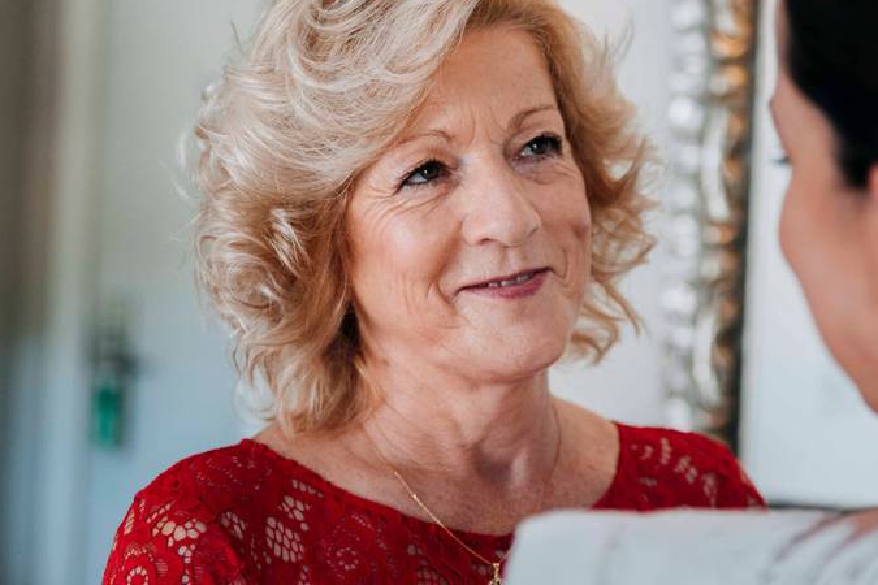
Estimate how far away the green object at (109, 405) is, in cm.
418.8
